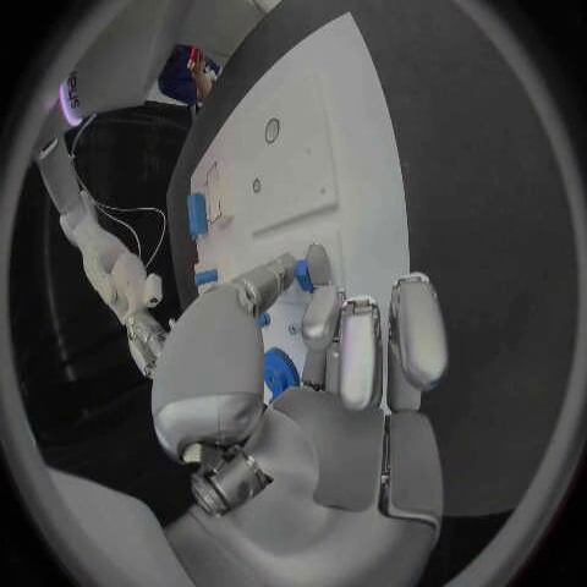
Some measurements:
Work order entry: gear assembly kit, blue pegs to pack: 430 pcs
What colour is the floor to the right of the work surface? Dark grey
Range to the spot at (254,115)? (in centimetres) about 15.3 cm
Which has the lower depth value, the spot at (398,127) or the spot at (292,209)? the spot at (398,127)
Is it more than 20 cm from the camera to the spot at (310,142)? no
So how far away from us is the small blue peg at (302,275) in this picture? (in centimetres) about 13.1 cm
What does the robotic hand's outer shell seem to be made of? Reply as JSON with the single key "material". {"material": "plastic"}
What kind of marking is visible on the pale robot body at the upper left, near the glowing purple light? Dark printed lettering
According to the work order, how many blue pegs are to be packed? 430 pcs
